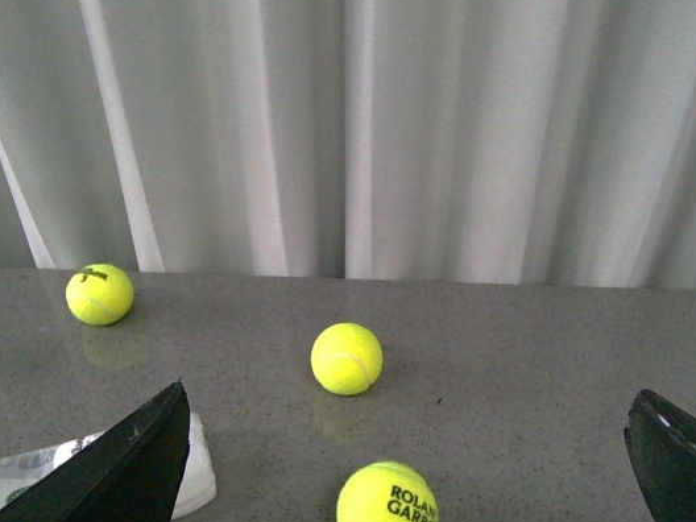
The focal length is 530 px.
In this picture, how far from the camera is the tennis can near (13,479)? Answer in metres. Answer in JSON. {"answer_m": 0.364}
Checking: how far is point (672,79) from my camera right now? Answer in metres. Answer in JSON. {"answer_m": 0.554}
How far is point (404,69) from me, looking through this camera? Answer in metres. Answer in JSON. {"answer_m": 0.568}
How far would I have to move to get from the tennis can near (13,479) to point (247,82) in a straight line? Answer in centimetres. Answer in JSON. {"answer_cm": 42.8}
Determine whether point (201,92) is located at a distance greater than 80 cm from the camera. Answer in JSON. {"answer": false}
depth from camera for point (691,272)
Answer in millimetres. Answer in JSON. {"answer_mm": 695}
